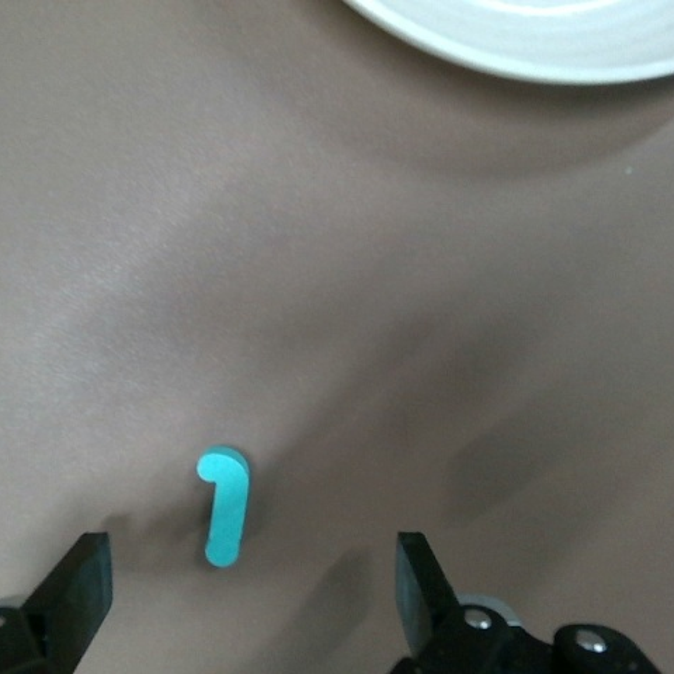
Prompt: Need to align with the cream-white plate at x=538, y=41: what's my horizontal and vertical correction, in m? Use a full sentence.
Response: The horizontal and vertical correction to target the cream-white plate is 0.080 metres right and 0.147 metres up.

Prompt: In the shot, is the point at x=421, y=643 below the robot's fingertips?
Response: Yes.

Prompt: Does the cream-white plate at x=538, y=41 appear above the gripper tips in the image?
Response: Yes.

